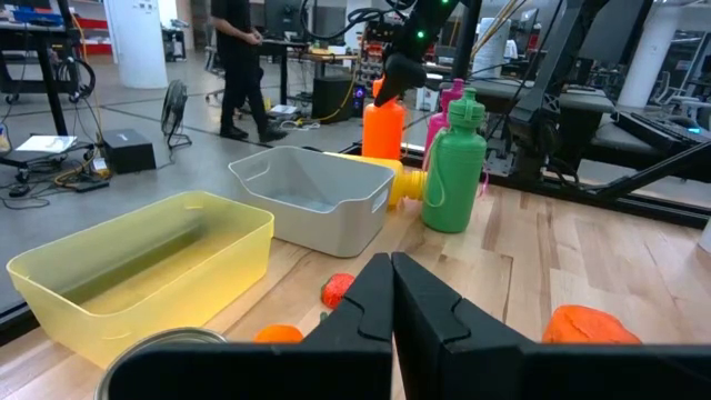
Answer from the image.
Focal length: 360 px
If you want to line up with the green plastic squeeze bottle, is it a left or a right move?
right
To center the gripper on the shallow yellow translucent plastic bin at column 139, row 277, go left or right?
left
Suppose you drive the end effector forward by 51cm. Would you still come up short of the shallow yellow translucent plastic bin? Answer yes or no.
no
what is distance of the green plastic squeeze bottle to the camera
Answer in cm.
46.7cm
